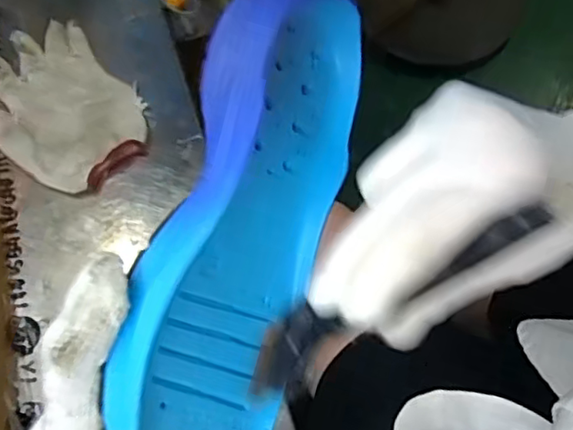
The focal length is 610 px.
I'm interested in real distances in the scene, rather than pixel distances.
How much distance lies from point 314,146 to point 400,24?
49.85 inches

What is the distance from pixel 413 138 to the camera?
0.817 ft

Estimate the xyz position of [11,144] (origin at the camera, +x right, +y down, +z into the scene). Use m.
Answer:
(-0.264, -0.068, 0.576)

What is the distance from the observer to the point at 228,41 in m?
0.280

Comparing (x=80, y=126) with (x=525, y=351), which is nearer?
(x=525, y=351)

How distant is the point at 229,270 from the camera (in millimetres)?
282

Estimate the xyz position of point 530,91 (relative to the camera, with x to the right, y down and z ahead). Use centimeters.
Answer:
(64.8, -33.0, 163.1)

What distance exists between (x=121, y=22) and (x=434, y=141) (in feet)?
1.765

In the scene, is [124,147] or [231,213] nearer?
[231,213]

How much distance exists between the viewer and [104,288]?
22.7 centimetres

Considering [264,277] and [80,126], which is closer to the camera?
[264,277]

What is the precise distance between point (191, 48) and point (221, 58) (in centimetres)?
48.6

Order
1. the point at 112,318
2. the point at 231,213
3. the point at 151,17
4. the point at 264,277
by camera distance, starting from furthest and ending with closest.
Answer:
the point at 151,17 > the point at 264,277 > the point at 231,213 > the point at 112,318

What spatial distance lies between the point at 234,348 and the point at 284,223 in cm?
6.9

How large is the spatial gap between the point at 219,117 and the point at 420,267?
0.117 m

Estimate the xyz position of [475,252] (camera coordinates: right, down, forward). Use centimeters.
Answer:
(6.5, 1.3, 21.2)

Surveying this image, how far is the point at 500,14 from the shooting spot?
1522mm

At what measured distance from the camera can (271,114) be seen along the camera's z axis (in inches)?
11.69

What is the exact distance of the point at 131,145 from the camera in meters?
0.586

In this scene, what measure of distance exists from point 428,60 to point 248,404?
4.538 ft

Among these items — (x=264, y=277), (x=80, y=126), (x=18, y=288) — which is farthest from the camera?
(x=80, y=126)

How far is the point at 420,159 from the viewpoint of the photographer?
238 mm

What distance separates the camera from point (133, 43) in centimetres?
66.6
